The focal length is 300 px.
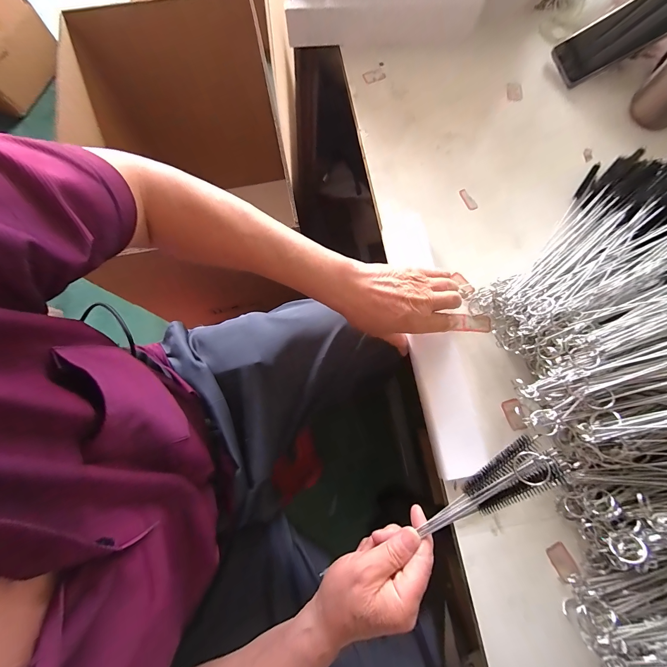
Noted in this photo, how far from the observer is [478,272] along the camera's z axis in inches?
15.98

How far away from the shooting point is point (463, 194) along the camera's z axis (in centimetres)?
43.7

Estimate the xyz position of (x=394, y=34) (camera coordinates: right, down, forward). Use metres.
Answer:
(0.098, -0.483, 0.480)

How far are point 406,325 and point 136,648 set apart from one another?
331 mm

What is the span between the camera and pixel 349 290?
322 millimetres

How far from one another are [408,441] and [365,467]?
0.358ft

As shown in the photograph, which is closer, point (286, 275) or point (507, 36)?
point (286, 275)

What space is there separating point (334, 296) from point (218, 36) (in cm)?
84.1

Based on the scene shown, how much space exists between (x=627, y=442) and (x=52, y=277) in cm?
50.8

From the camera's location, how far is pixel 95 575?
17.5cm

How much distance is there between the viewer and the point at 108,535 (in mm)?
183

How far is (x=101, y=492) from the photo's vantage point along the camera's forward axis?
0.184 metres

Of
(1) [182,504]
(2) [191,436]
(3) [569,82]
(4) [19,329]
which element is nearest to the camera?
(4) [19,329]

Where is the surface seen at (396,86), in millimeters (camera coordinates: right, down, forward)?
(103, -400, 482)

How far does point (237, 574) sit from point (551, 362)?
46.1cm

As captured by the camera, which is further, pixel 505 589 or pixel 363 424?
pixel 363 424

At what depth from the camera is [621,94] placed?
457mm

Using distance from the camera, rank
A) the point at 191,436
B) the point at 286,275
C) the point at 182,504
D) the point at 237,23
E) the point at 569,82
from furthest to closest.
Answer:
the point at 237,23 → the point at 569,82 → the point at 286,275 → the point at 191,436 → the point at 182,504

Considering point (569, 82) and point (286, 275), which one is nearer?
point (286, 275)

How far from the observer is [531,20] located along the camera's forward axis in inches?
19.78

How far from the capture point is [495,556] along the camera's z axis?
328 millimetres

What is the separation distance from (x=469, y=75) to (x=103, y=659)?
758 millimetres

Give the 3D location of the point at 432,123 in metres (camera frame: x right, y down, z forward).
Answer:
(0.154, -0.326, 0.463)
